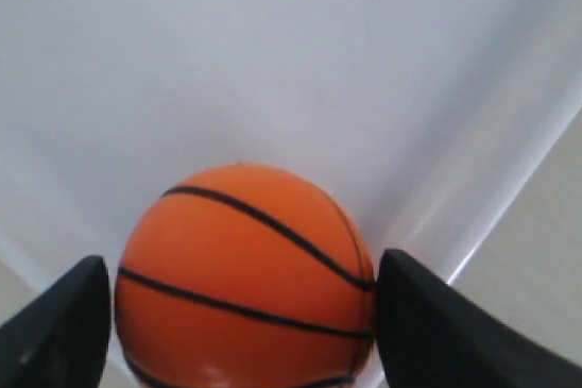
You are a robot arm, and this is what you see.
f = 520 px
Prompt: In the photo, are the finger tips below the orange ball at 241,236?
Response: Yes.

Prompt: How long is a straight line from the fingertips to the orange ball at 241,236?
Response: Distance is 2.5 centimetres.

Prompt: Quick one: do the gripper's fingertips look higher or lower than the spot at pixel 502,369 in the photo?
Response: In the photo, the gripper's fingertips appear higher than the spot at pixel 502,369.

